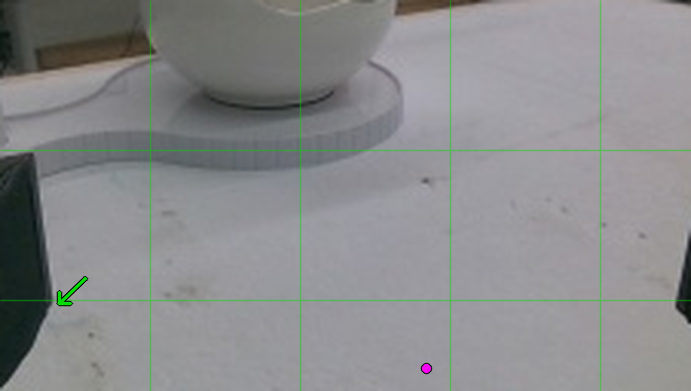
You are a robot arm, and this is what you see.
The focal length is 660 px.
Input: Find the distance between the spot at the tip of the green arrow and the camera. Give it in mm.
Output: 201
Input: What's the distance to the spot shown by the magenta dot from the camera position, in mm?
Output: 191
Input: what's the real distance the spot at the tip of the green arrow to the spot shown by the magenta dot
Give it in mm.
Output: 112
